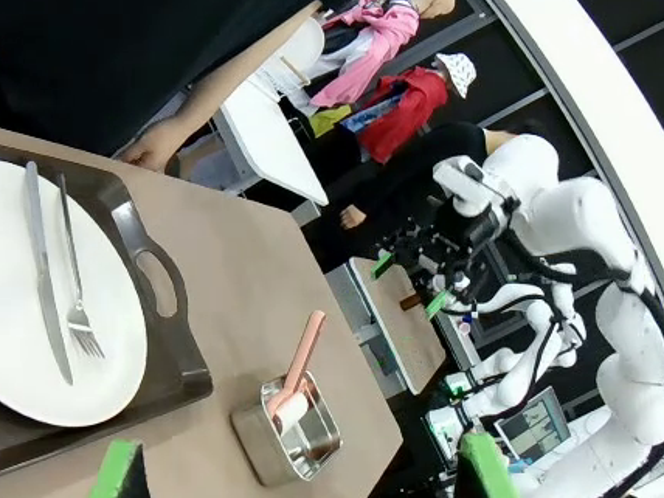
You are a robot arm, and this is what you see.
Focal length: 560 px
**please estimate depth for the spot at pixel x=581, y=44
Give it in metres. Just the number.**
3.665

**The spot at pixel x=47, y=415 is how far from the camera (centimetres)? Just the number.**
37.0

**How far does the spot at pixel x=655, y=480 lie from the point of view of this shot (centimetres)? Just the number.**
363.6

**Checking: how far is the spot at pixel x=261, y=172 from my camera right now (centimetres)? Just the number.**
138.4

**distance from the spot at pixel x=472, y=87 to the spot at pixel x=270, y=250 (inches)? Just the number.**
136.3

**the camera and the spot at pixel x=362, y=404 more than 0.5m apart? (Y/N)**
Y

